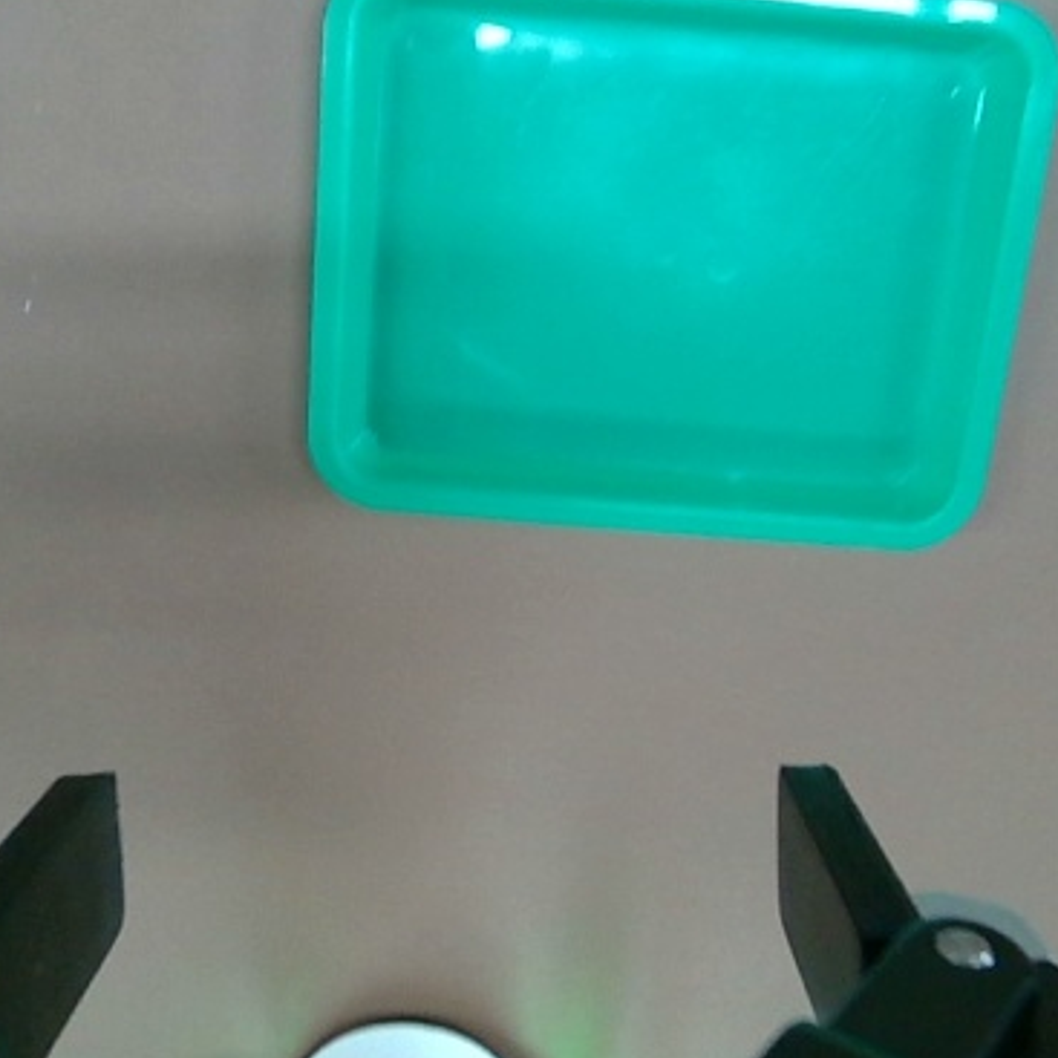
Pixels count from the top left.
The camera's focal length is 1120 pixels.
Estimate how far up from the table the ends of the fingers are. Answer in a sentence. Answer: The fingertips are 0.400 m off the table.
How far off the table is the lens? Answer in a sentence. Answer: The lens's height over the table is 0.543 m.
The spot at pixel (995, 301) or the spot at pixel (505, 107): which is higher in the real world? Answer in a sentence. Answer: Of the spot at pixel (995, 301) and the spot at pixel (505, 107), the spot at pixel (995, 301) is higher.
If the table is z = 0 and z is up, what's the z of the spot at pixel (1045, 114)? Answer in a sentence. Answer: The spot at pixel (1045, 114) is 0.019 m above the table.
